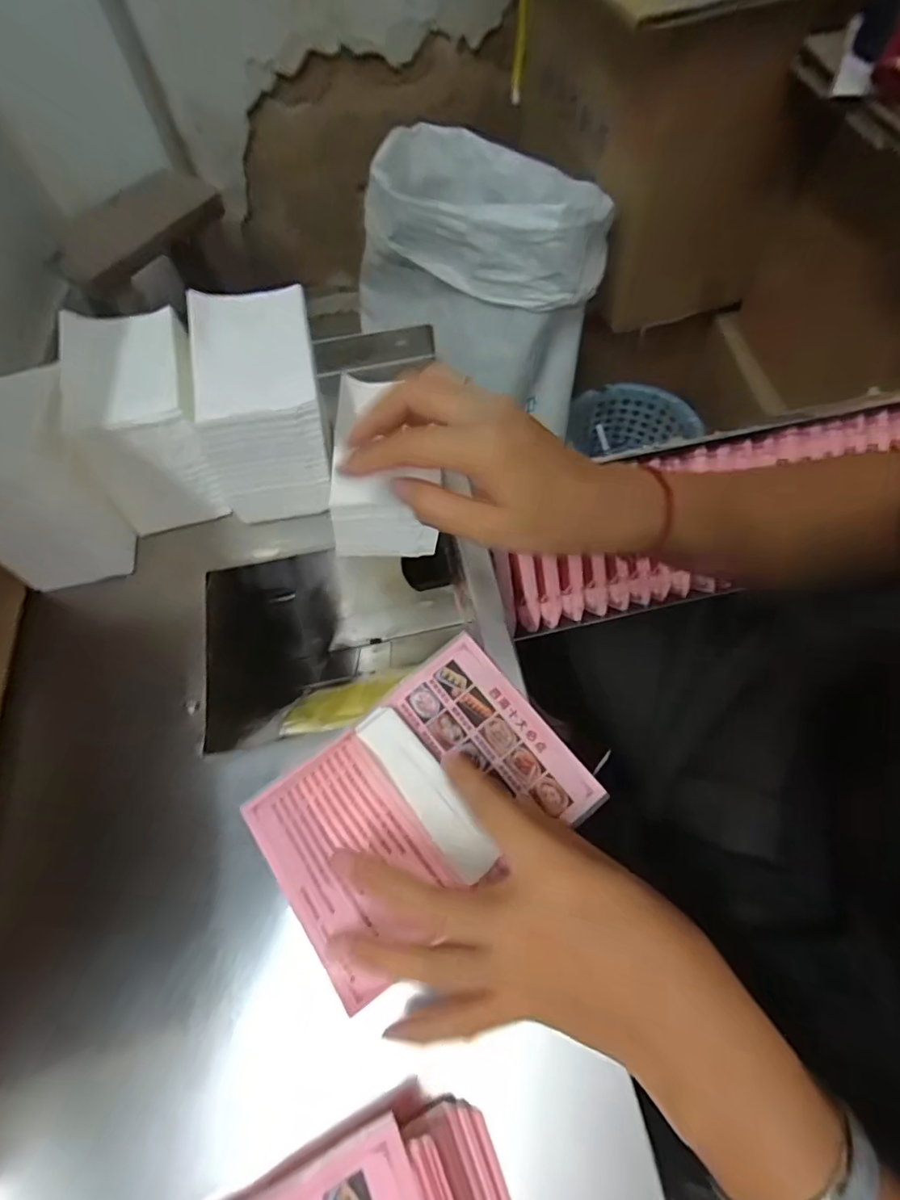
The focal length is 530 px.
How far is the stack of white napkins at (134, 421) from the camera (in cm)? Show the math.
Opposite edges: (109, 318), (161, 532)
True size ≈ 14.7 cm
Apparent size = √((161 - 109)² + (532 - 318)²) = 220 px
Distance from the camera = focal length · true size / apparent size = 530 · 14.7 / 220 = 35.4 cm
